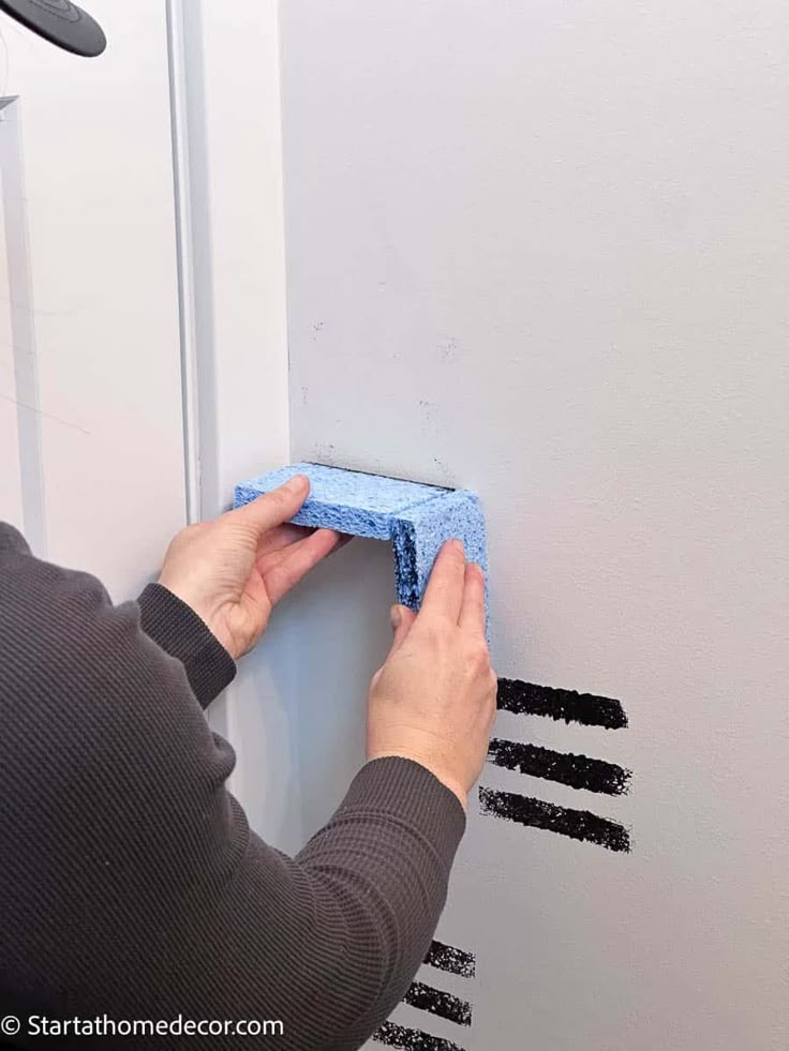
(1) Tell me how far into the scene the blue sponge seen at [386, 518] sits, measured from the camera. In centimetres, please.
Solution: 104.3 cm
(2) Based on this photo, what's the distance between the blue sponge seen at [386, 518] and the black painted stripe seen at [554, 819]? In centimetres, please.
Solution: 24.2 cm
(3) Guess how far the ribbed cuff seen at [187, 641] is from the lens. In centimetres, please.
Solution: 104.8 cm
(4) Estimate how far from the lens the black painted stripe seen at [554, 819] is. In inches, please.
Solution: 44.1 in
